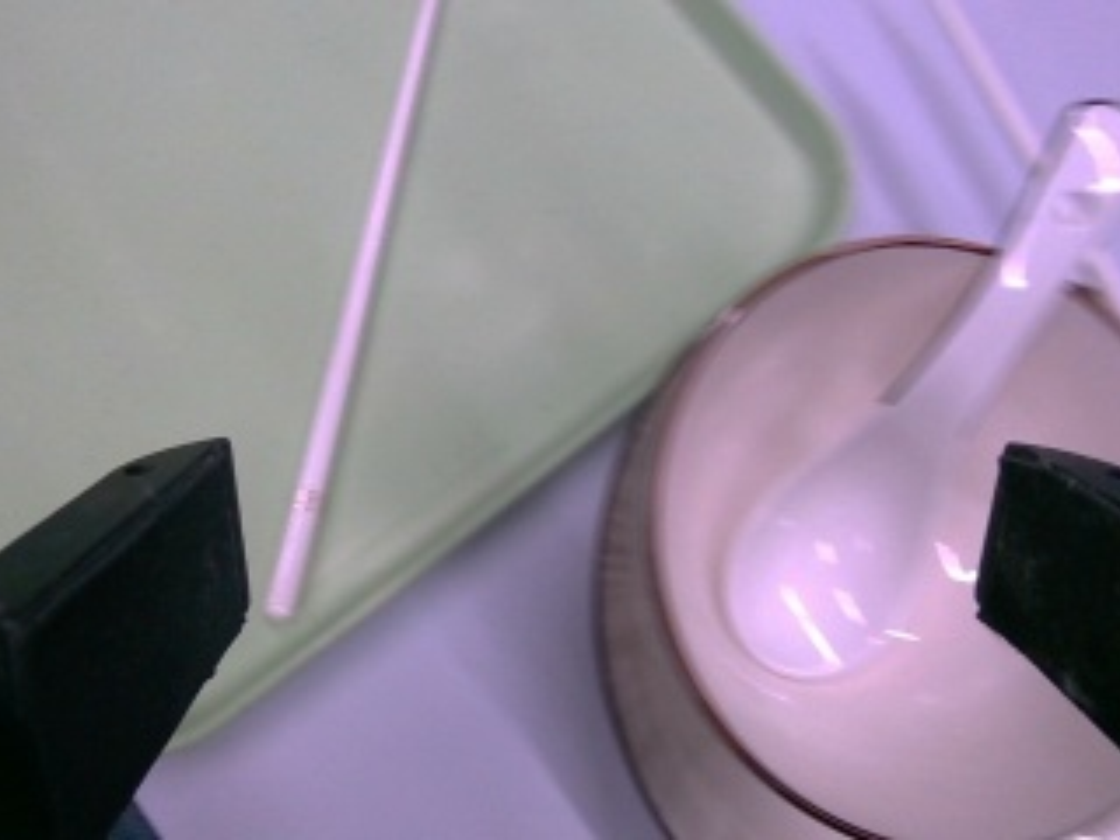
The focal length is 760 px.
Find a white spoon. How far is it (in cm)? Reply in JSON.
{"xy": [831, 551], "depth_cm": 18.0}
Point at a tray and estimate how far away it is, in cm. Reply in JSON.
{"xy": [89, 166], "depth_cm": 21.4}
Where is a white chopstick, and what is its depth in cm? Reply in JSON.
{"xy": [327, 421], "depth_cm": 20.5}
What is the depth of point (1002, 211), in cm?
23.5
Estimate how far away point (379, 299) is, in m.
0.21
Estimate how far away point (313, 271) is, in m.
0.21
